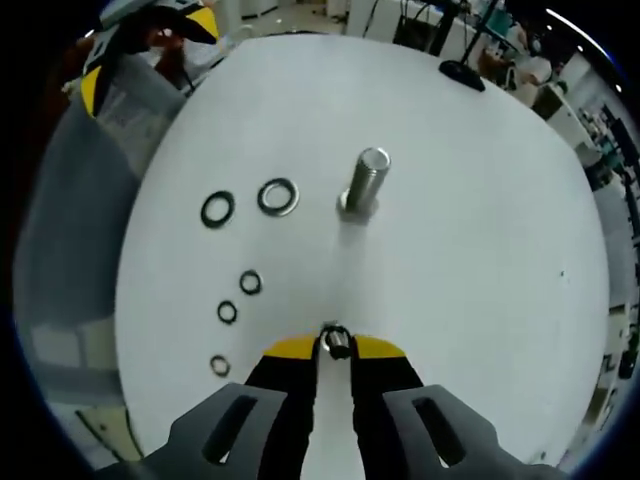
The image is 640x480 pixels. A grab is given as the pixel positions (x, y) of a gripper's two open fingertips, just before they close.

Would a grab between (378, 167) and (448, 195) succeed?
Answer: No

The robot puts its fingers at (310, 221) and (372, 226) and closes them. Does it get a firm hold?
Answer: No

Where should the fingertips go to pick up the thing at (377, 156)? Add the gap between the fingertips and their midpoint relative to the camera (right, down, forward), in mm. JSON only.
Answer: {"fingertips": [[323, 176], [404, 196]], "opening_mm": 57, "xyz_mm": [25, -39, 137]}

